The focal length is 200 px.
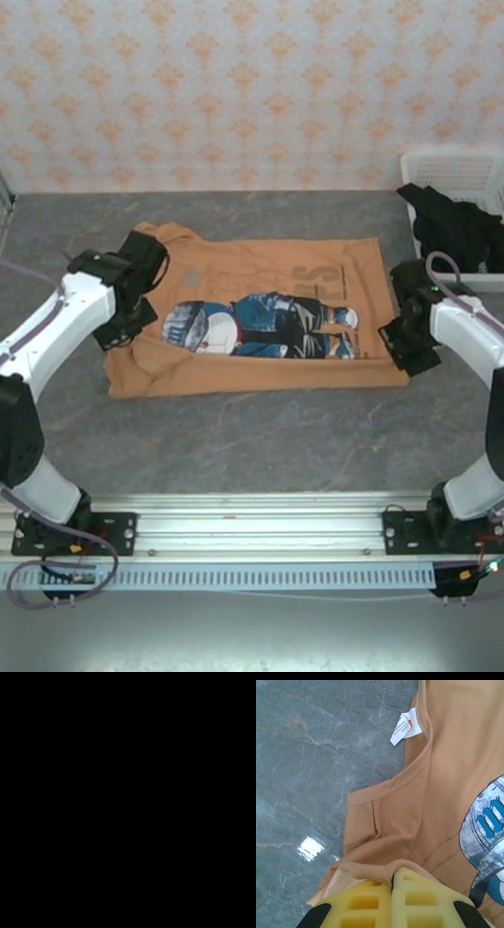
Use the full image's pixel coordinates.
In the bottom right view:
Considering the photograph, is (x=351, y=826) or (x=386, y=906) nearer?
(x=386, y=906)

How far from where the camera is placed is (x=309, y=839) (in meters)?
0.225

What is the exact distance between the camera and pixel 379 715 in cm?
20.7

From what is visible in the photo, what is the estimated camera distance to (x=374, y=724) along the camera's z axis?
209 millimetres

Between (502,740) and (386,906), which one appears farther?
(502,740)

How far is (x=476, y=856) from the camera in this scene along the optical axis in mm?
209

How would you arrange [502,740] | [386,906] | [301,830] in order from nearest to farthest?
1. [386,906]
2. [502,740]
3. [301,830]

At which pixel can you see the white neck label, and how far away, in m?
[403, 727], 0.200 m

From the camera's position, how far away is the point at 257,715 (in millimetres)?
219

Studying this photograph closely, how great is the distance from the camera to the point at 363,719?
0.209 m

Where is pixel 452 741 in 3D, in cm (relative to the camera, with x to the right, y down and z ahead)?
(7.4, -6.3, 20.2)

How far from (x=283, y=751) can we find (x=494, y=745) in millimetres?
219

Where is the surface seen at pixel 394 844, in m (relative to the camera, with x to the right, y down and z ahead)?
(0.015, 0.041, 0.204)

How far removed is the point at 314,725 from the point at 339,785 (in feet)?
0.220

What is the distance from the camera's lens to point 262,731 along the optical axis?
22.0 cm

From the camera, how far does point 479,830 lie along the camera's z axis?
207 millimetres

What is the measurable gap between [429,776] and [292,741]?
0.487 feet

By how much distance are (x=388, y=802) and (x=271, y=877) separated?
15.7 cm
